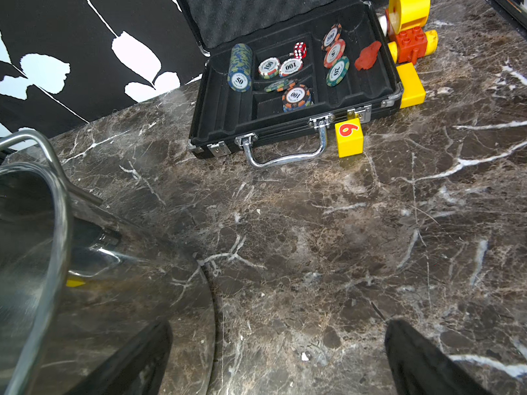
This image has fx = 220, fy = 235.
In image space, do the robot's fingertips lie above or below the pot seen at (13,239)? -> In the image, the robot's fingertips are below the pot seen at (13,239).
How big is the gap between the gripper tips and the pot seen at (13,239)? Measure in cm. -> 28.6 cm away.
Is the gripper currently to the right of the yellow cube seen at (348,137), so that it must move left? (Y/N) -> N
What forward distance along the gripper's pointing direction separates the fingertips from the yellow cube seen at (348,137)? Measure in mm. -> About 188 mm.
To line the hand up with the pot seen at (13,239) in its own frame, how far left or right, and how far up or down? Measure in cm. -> It's 25.9 cm left and 3.9 cm down in the gripper's frame.
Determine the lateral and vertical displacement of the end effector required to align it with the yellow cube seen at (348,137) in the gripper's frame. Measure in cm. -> You'd move 7.9 cm right and 3.9 cm up.
